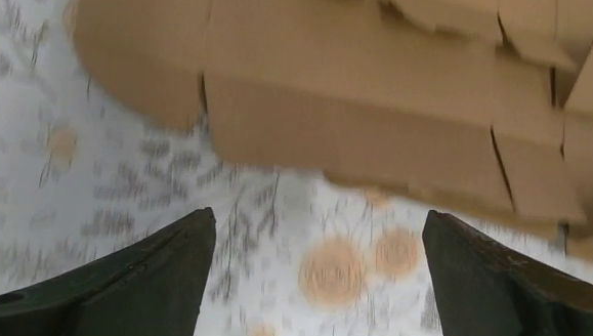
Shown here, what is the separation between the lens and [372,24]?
261mm

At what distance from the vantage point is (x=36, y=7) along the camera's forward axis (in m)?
0.23

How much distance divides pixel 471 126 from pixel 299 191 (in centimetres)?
11.6

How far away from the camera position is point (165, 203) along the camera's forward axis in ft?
0.76

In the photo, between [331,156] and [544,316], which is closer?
[544,316]

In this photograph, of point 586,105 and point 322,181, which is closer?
point 322,181

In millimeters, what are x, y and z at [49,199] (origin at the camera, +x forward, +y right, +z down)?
(221, -120, 15)

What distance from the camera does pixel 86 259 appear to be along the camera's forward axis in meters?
0.22

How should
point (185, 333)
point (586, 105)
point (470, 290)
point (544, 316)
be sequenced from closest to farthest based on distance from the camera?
point (544, 316) → point (470, 290) → point (185, 333) → point (586, 105)

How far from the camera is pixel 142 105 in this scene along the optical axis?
220mm

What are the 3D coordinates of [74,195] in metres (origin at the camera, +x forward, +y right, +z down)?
(0.224, -0.109, 0.013)

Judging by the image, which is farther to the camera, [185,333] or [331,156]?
[331,156]

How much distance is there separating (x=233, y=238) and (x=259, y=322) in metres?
0.05

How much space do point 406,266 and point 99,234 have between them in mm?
169

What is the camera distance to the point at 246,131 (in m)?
0.23

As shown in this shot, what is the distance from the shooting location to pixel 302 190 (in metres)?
0.25

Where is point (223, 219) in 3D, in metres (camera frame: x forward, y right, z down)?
(0.238, -0.038, 0.028)

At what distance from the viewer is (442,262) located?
12.4cm

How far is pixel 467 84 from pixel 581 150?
0.10 m

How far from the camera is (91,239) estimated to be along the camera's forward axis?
8.79 inches

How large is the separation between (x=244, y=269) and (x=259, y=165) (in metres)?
0.06

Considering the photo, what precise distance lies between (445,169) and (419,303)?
83mm

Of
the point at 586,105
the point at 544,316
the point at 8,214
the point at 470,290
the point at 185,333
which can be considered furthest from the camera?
the point at 586,105
